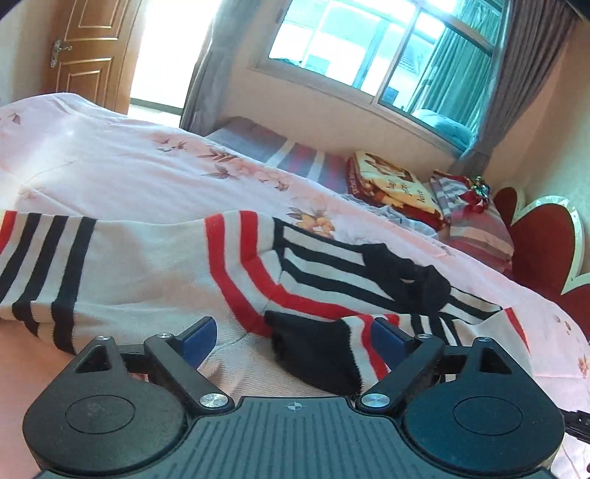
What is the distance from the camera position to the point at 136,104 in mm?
2484

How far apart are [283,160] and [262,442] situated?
1376 millimetres

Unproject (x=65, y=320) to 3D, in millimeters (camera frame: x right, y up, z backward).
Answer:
(-160, -45, -138)

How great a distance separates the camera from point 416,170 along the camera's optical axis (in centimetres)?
170.2

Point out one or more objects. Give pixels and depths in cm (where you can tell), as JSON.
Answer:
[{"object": "black cuff", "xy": [313, 353], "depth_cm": 19.9}, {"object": "small white knitted sweater", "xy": [155, 265], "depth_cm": 21.3}, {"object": "pink bedspread", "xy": [110, 165], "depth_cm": 30.9}, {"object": "black collar", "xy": [405, 280], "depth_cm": 33.5}, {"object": "wooden door", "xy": [88, 52]}]

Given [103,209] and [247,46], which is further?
[247,46]

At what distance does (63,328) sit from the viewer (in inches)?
5.24

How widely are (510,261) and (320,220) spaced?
4.382 feet

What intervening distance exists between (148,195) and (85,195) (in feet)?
0.275

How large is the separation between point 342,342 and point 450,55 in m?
3.197

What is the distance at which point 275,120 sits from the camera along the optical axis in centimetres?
165.5

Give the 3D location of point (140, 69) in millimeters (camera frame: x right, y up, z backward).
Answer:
(-1667, 1997, -2106)

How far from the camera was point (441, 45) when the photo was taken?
6.362ft

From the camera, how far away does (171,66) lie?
2160 mm

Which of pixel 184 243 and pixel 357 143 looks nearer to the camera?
pixel 184 243

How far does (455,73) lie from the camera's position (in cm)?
211.7

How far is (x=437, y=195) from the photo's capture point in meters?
1.413
